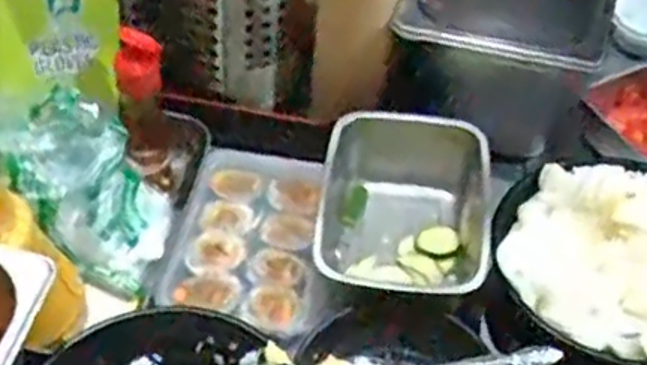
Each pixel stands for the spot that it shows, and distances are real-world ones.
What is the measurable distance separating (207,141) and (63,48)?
15.5 cm

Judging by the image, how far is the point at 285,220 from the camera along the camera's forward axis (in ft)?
2.430

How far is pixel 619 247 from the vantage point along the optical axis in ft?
2.091

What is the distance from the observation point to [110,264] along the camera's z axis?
0.698 metres

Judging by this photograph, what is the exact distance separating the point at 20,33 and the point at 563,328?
455 mm

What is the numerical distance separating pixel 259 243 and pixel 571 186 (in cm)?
25.4

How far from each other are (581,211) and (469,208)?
0.114m

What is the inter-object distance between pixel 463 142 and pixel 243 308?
0.785 ft

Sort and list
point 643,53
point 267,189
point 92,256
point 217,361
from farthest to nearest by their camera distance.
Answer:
point 643,53 → point 267,189 → point 92,256 → point 217,361

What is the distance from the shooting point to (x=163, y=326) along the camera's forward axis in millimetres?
614

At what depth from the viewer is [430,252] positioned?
73.2 cm

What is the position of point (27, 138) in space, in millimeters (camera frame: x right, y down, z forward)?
(-218, -32, 642)

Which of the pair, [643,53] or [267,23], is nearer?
[267,23]

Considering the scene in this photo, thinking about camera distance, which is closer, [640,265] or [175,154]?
[640,265]

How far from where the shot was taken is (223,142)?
2.578 feet

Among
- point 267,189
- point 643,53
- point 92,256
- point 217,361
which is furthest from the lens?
point 643,53

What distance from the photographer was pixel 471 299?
0.630 m

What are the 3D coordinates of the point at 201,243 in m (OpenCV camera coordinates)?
(-0.101, 0.050, 0.716)

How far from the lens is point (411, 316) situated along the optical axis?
2.121 feet

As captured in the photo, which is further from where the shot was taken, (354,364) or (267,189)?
(267,189)

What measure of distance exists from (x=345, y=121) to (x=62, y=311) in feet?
0.918

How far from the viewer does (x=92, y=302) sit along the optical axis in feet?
2.302

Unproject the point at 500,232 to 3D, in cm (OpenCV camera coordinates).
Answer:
(13.2, 3.7, 64.2)
